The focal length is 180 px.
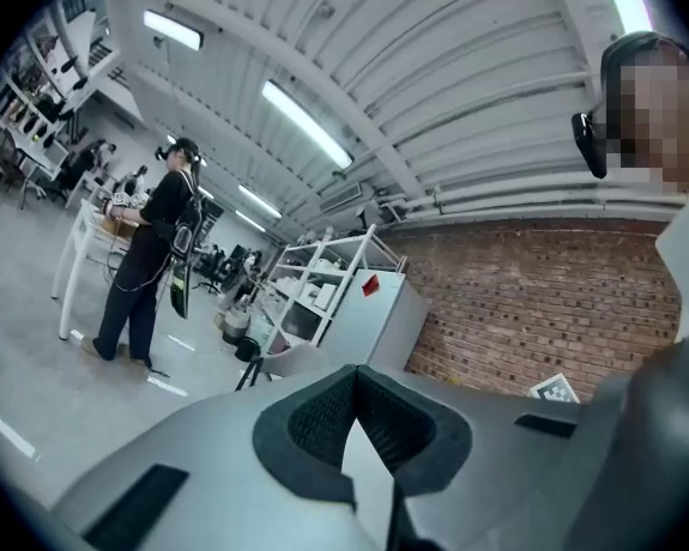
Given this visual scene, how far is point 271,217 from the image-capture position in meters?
4.878

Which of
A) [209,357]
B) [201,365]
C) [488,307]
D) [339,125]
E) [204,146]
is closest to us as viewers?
[488,307]

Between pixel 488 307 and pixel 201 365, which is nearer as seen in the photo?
pixel 488 307

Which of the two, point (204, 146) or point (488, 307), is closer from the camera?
point (488, 307)

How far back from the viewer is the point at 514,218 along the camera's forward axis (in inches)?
51.94

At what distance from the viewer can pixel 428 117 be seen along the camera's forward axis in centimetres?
128.2

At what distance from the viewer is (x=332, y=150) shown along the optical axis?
1.717 metres

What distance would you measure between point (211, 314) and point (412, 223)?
11.854 ft

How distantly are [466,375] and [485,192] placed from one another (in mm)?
1542

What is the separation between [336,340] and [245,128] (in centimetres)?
358.7

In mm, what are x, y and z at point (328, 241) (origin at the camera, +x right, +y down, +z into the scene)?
(-214, -467, 2446)

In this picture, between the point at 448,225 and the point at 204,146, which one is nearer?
the point at 448,225

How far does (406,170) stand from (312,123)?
3.867ft

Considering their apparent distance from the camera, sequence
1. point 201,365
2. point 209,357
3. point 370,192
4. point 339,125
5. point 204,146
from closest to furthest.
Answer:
1. point 201,365
2. point 209,357
3. point 339,125
4. point 370,192
5. point 204,146

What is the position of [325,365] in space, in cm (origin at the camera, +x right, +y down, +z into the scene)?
(-13.2, 60.5, 113.5)

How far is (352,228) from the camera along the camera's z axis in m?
3.268

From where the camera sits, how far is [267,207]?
4.086 meters

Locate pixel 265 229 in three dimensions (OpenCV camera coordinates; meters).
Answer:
(-2.359, -1.373, 5.105)

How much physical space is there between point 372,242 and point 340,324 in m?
0.892

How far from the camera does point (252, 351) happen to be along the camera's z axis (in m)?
2.078

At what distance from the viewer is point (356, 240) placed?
1.877 m

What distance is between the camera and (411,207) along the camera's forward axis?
214.4 cm

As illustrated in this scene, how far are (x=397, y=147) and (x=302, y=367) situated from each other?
7.699 feet
